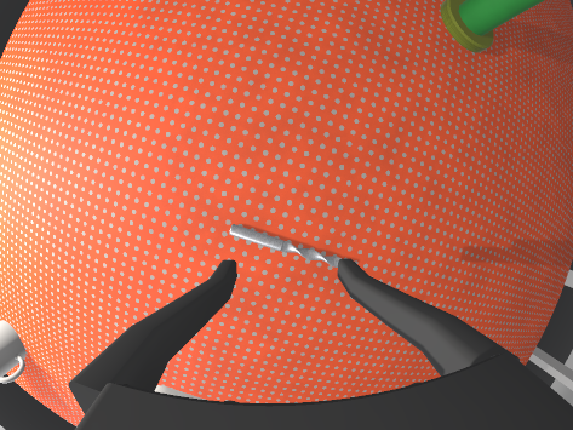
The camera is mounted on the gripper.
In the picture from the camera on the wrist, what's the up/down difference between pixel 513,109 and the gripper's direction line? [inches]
Up 6.4 inches
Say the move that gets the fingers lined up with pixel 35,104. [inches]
Left 13.0 inches; up 6.3 inches
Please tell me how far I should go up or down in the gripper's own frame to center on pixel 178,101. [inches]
Up 5.2 inches
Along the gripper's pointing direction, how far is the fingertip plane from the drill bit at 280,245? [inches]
3.5 inches
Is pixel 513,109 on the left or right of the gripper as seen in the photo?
Right
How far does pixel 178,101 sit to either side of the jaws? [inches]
Left 4.1 inches
